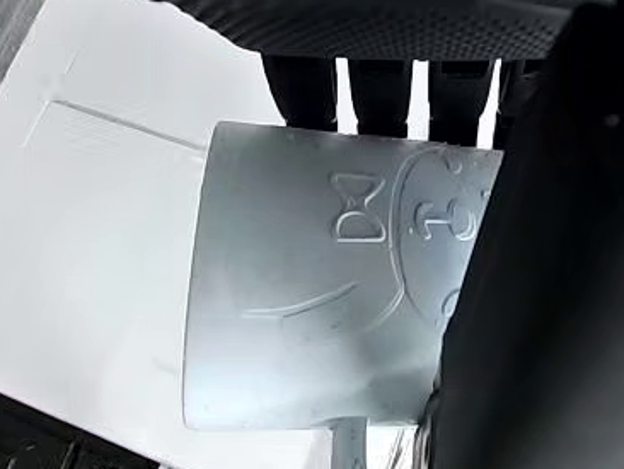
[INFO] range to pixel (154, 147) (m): 0.711
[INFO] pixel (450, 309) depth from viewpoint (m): 0.096
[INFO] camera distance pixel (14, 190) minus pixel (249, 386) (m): 0.661
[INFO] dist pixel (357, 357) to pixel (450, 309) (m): 0.020
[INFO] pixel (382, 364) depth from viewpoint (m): 0.097
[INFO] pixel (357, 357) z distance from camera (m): 0.097
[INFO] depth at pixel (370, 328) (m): 0.097
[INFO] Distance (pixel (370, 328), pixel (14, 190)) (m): 0.777
